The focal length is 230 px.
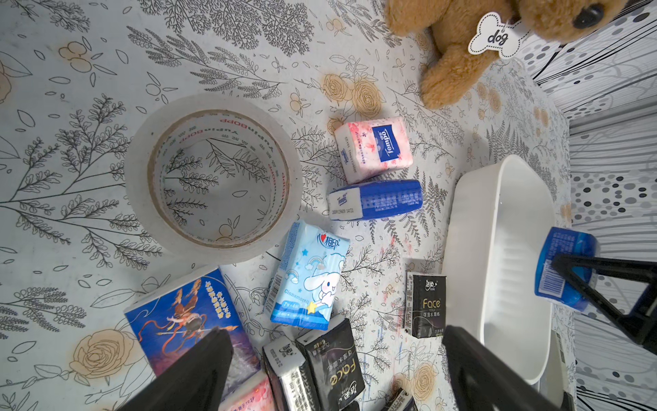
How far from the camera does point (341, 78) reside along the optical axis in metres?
0.245

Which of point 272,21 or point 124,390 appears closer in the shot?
point 124,390

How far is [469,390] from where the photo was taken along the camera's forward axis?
7.9 cm

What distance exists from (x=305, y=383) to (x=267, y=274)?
0.257ft

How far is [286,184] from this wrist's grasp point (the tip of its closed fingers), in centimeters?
10.1

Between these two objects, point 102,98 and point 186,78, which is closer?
point 102,98

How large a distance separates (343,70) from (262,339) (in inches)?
9.96

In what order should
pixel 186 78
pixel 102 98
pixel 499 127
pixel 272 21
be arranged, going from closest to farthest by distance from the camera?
1. pixel 102 98
2. pixel 186 78
3. pixel 272 21
4. pixel 499 127

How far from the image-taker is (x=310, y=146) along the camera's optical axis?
222 mm

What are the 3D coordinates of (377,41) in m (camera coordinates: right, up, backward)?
(0.053, 0.183, -0.274)

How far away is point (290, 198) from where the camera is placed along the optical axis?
16.2cm

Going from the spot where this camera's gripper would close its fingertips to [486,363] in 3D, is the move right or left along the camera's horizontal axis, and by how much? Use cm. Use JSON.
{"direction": "right", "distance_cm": 4.7}

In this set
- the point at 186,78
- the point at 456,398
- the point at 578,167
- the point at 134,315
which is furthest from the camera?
the point at 578,167

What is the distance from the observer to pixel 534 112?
48.7 cm

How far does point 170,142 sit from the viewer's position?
0.139 metres

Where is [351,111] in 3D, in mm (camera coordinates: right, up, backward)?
(20, 96, -249)

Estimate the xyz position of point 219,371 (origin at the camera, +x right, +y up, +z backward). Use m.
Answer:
(-0.045, -0.062, -0.093)

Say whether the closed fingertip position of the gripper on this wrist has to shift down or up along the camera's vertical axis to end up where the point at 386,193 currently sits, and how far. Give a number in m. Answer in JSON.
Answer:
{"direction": "up", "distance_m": 0.061}

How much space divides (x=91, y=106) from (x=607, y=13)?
14.70 inches

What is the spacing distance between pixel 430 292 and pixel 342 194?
150mm

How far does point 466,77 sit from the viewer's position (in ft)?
0.910

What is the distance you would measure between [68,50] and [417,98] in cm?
32.1

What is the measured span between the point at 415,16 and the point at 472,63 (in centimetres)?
8.3

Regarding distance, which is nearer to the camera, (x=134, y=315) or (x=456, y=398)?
(x=456, y=398)

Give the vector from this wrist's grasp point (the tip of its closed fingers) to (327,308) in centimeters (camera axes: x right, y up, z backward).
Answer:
(-0.4, -2.7, -9.4)

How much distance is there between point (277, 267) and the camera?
0.198m

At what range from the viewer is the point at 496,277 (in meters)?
0.355
